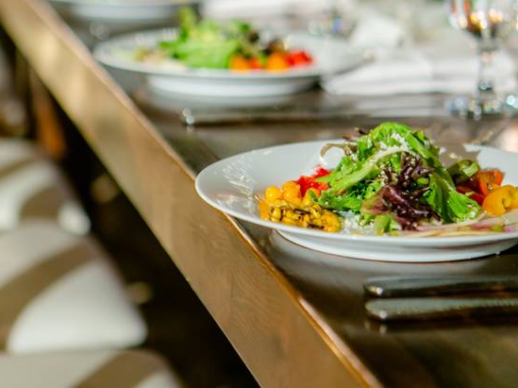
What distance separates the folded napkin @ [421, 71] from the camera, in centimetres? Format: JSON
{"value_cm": 166.9}
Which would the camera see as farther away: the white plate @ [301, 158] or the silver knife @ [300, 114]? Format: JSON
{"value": "silver knife"}
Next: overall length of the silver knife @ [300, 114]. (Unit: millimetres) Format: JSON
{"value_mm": 225}
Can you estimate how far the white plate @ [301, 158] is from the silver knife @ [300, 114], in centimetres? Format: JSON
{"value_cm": 21.8}
